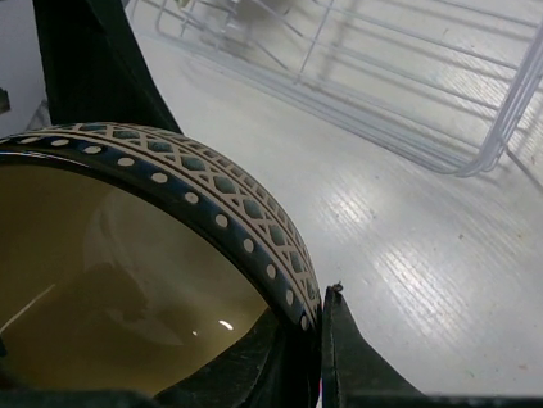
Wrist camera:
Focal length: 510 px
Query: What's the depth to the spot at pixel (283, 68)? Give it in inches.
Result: Approximately 19.6 in.
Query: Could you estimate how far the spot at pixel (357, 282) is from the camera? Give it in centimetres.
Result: Approximately 42.2 cm.
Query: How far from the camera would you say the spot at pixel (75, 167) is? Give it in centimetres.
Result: Approximately 11.2 cm.
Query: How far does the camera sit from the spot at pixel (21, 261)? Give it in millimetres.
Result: Approximately 160 mm.
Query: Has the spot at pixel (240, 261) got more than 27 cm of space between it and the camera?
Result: No.
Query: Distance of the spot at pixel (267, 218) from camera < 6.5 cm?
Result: No.
